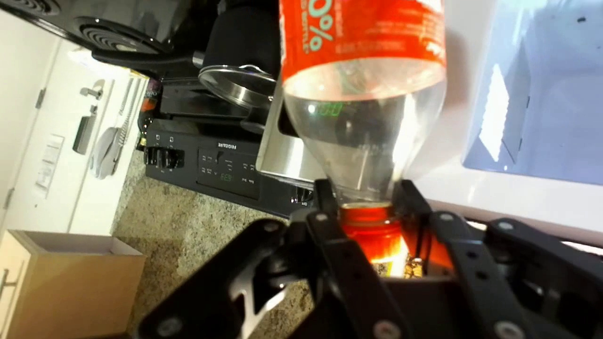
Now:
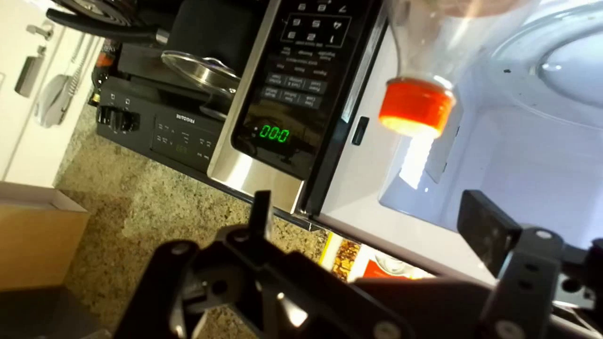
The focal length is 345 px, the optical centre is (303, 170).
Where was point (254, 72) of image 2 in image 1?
hidden
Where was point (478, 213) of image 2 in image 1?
on the gripper
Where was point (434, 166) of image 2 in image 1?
[510, 140]
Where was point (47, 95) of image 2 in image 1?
[100, 147]
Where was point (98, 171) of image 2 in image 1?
[150, 214]
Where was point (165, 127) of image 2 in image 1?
[208, 158]
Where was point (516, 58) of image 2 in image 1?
[591, 1]
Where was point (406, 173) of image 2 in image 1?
[485, 136]
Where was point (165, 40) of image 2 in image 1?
[201, 62]
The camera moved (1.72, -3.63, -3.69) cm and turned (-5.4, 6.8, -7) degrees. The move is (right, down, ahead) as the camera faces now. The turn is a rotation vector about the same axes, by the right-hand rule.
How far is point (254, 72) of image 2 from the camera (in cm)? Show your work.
Same point in image 1: hidden, so can't triangulate
Depth by eye ≈ 29.6 cm
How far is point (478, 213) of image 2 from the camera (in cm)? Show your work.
Same point in image 1: it moves with the camera, so can't triangulate
Depth by eye ≈ 14.4 cm
